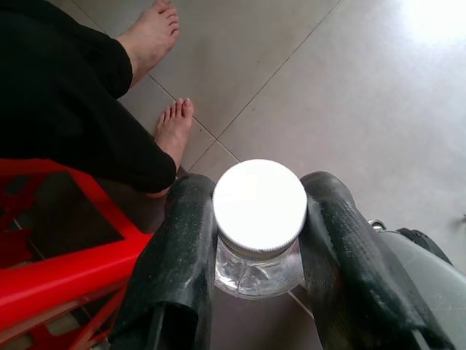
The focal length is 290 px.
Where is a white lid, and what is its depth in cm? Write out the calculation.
Location: (259, 197)
Endpoints: (213, 206), (306, 206)
Span in pixels = 306 - 213 = 93 px
Real span: about 2.6 cm
Distance = focal length * real span / span in pixels = 290 * 2.6 / 93 = 8.1 cm
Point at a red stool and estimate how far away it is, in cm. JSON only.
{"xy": [41, 291], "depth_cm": 35.2}
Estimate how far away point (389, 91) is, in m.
0.60
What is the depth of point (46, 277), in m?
0.37
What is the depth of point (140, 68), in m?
0.56
